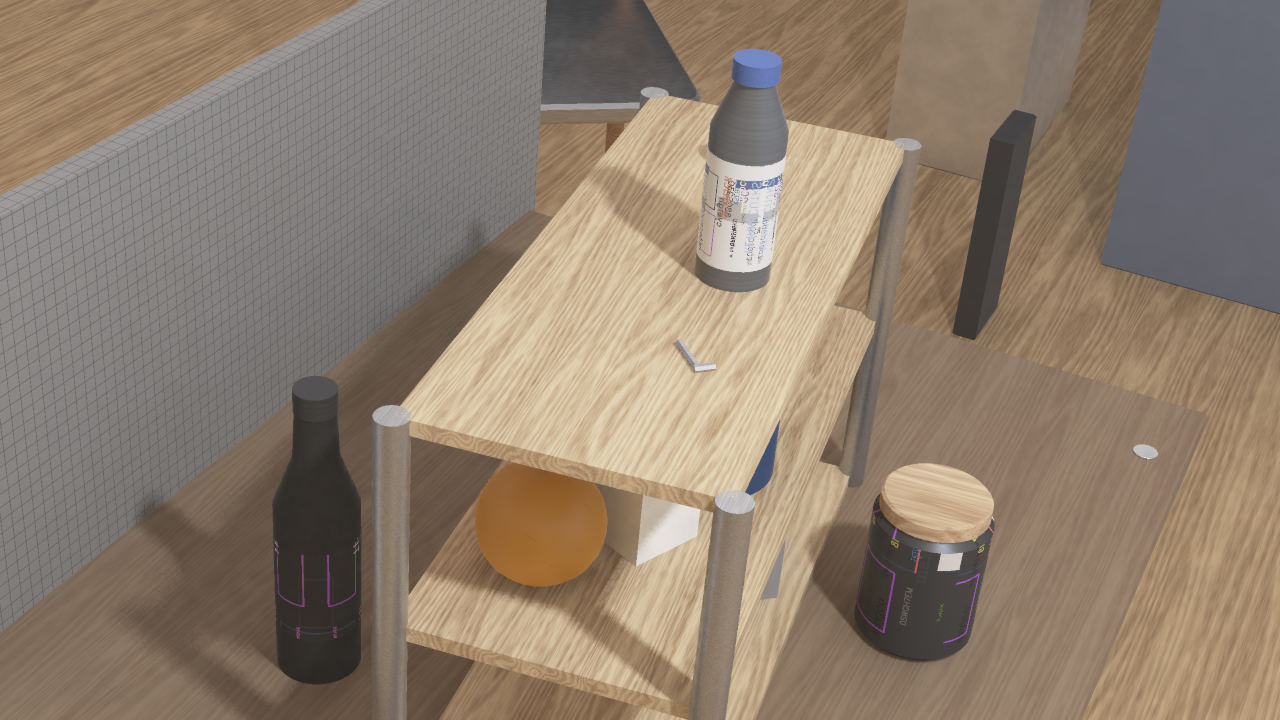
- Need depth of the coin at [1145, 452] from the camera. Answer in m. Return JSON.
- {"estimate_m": 1.67}
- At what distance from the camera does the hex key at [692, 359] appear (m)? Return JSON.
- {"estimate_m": 1.13}
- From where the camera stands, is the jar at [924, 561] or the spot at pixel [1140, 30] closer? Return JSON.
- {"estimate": "jar at [924, 561]"}
